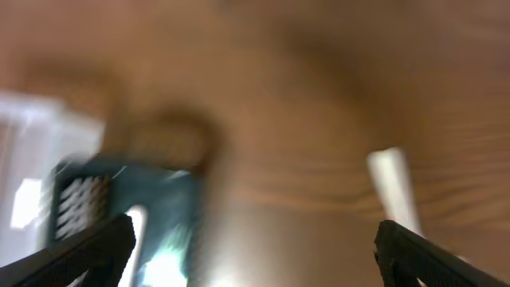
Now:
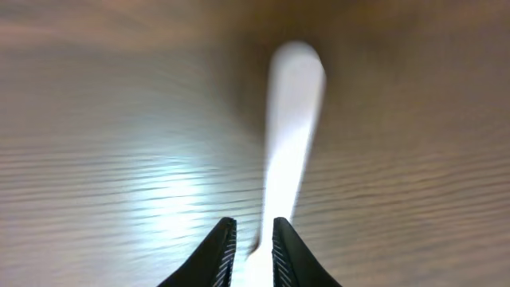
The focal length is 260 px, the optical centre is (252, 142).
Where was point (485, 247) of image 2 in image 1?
out of view
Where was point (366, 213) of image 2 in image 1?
out of view
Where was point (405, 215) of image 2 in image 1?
out of view
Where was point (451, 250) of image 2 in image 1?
out of view
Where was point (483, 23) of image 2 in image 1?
out of view
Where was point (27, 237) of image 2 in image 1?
out of view
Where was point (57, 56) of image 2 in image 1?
[346, 214]
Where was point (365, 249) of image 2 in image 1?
out of view
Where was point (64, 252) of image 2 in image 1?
out of view
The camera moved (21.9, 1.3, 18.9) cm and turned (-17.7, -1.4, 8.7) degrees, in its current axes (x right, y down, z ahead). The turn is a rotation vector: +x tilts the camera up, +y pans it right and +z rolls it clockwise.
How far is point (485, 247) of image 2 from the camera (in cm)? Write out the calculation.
Same point in image 1: out of view, so can't triangulate
Depth: about 15.5 cm
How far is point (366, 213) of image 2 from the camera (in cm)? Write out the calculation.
Same point in image 1: out of view, so can't triangulate
Depth: about 14.8 cm
